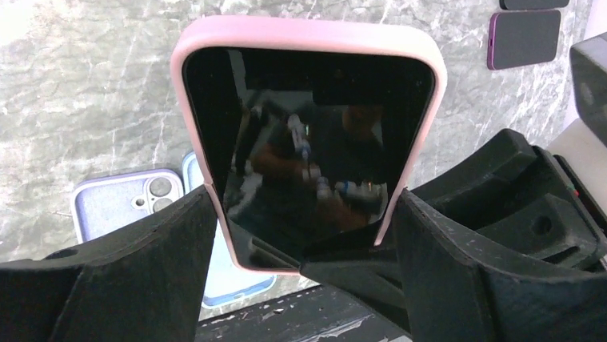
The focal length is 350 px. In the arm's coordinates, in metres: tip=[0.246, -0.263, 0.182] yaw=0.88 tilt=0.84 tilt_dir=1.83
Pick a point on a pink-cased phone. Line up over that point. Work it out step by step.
Pink-cased phone: at (216, 31)
Spot straight below the gripper: (308, 192)
Error right in the image ≈ -0.044 m
Error up in the image ≈ 0.061 m
Image right, in the arm's axes = (cos(yaw), sin(yaw)) = (cos(0.88), sin(0.88)) = (0.637, 0.771)
Image up, in the arm's axes = (-sin(yaw), cos(yaw)) = (-0.771, 0.637)
Move = error right · image right + error up · image up = -0.044 · (0.637, 0.771) + 0.061 · (-0.771, 0.637) = (-0.075, 0.005) m
Target = tip + move = (0.246, -0.263) + (-0.075, 0.005) = (0.171, -0.258) m
Length of the move = √((-0.075)² + 0.005²) = 0.075 m
Lined up already (within 0.02 m)? 0.075 ≥ 0.02, so no
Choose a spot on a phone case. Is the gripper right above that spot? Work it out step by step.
Phone case: at (114, 201)
Spot straight below the gripper: (308, 192)
Error right in the image ≈ -0.071 m
Error up in the image ≈ -0.048 m
Image right, in the arm's axes = (cos(yaw), sin(yaw)) = (cos(0.88), sin(0.88)) = (0.637, 0.771)
Image up, in the arm's axes = (-sin(yaw), cos(yaw)) = (-0.771, 0.637)
Move = error right · image right + error up · image up = -0.071 · (0.637, 0.771) + (-0.048) · (-0.771, 0.637) = (-0.008, -0.085) m
Target = tip + move = (0.246, -0.263) + (-0.008, -0.085) = (0.238, -0.348) m
Length of the move = √((-0.008)² + (-0.085)²) = 0.085 m
Lined up (within 0.02 m)? 0.085 ≥ 0.02, so no
